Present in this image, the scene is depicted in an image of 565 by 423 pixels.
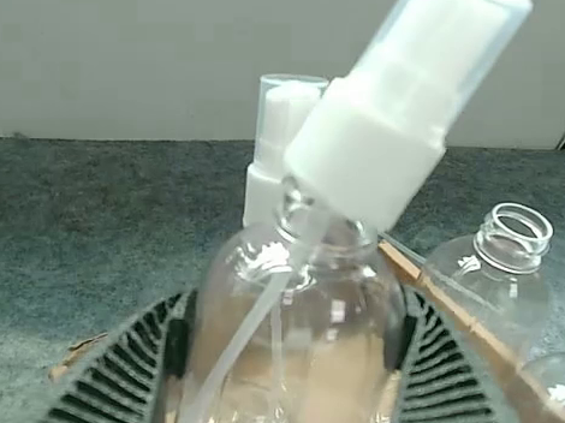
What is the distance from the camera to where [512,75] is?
0.406 meters

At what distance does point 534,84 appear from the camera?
41.6 centimetres

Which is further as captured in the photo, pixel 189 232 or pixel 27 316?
pixel 189 232

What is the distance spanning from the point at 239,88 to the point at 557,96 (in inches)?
9.85

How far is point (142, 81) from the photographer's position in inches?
13.75

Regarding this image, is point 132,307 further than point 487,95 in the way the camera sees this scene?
No

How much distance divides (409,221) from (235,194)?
0.112m

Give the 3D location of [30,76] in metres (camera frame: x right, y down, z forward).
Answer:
(-0.157, -0.084, 0.332)

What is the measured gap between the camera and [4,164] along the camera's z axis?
0.329 metres

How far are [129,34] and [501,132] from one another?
0.295 metres

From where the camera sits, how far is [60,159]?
34.1cm

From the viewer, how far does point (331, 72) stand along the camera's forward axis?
0.374 metres

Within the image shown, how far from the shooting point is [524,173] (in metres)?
0.420

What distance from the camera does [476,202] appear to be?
0.377 m

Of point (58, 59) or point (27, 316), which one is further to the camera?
point (58, 59)

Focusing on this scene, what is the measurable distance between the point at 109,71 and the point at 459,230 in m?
0.245

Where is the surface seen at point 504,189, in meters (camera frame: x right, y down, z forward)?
(0.160, -0.016, 0.397)

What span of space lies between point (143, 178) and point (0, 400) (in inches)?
6.29

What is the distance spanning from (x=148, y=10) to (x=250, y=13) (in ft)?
0.206

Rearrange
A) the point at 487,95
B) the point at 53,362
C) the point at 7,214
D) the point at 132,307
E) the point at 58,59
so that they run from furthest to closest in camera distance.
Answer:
the point at 487,95
the point at 58,59
the point at 7,214
the point at 132,307
the point at 53,362

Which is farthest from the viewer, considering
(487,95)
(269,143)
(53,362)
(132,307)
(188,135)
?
(487,95)

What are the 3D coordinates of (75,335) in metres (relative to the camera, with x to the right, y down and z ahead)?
(-0.093, 0.056, 0.242)

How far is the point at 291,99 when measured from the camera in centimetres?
13.2
